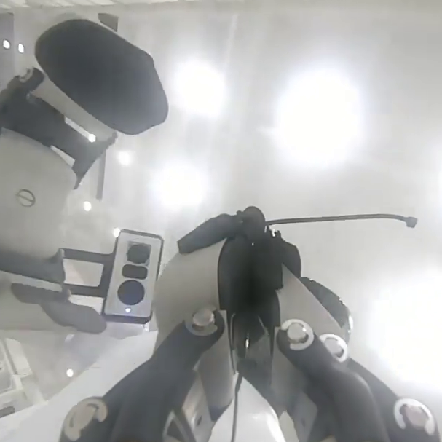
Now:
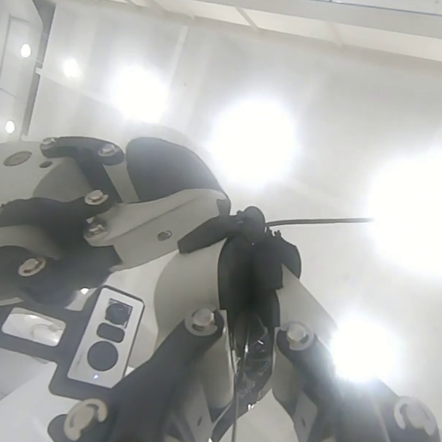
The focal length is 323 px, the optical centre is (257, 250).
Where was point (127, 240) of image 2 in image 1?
moved
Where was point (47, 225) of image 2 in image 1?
moved
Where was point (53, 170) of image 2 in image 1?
moved
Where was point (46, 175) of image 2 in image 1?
moved
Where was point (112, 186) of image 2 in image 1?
moved
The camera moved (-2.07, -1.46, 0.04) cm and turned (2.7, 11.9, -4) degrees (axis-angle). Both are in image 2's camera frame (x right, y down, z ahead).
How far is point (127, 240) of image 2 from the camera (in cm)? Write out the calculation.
Same point in image 1: it moved, so can't triangulate
Depth by eye ≈ 15.3 cm
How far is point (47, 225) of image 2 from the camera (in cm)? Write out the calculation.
Same point in image 1: it moved, so can't triangulate
Depth by eye ≈ 14.7 cm
